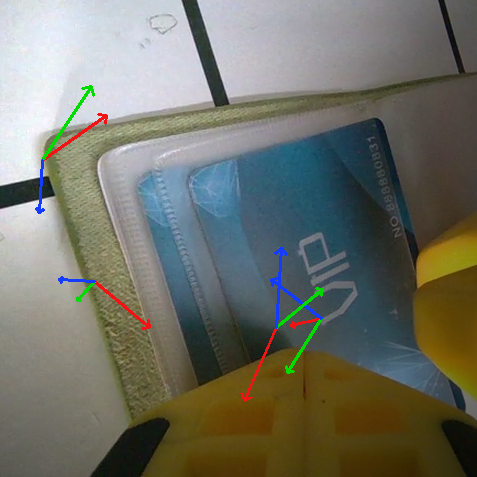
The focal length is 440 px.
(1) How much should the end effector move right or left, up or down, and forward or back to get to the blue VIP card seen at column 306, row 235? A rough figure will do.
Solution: Right: 0 inches, up: 1 inch, forward: 1 inch
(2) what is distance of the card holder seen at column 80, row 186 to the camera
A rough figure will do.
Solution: Around 3 inches
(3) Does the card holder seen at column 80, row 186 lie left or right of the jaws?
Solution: Left
